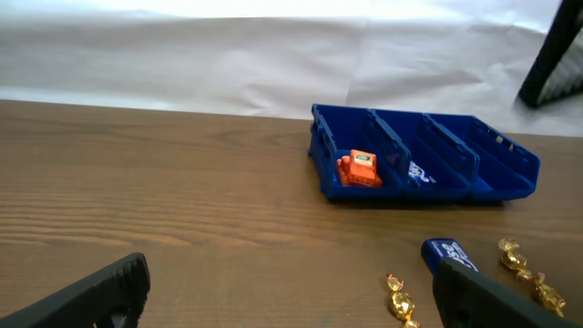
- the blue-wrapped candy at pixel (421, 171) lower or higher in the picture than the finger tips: higher
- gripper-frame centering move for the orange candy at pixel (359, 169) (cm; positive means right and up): [8, -11]
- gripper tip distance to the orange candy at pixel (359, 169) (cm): 32
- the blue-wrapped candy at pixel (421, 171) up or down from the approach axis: down
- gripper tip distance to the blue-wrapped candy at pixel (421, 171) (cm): 43
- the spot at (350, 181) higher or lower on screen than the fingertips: higher
